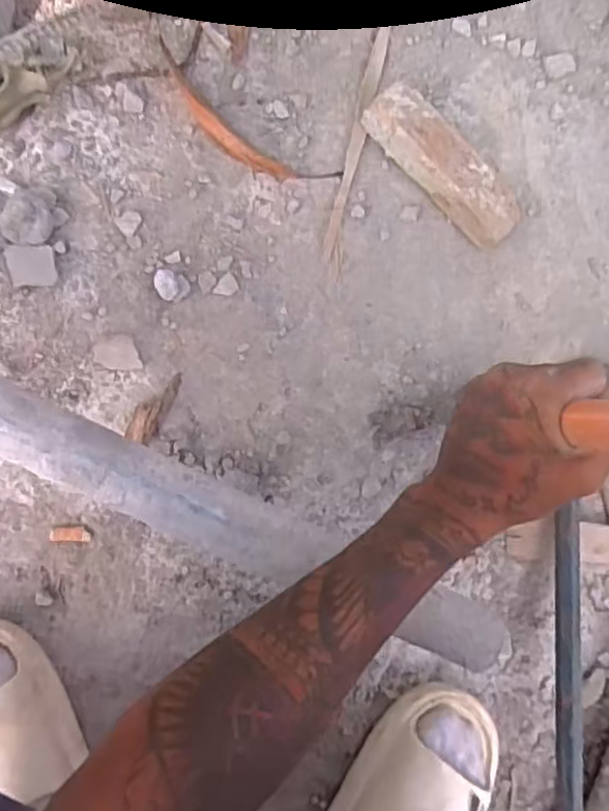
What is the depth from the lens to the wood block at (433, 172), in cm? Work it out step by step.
Edges: (376, 95), (509, 234)
True size across the view ≈ 16.9 cm
Size in the image = √((509 − 376)² + (234 − 95)²) = 192 px
Focal length ≈ 650 px
Depth = focal length × true size / size in the image = 650 × 16.9 / 192 = 57.2 cm
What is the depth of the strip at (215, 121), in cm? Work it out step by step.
Edges: (160, 41), (295, 178)
True size across the view ≈ 16.5 cm
Size in the image = √((295 − 160)² + (178 − 41)²) = 192 px
Depth = focal length × true size / size in the image = 650 × 16.5 / 192 = 55.9 cm
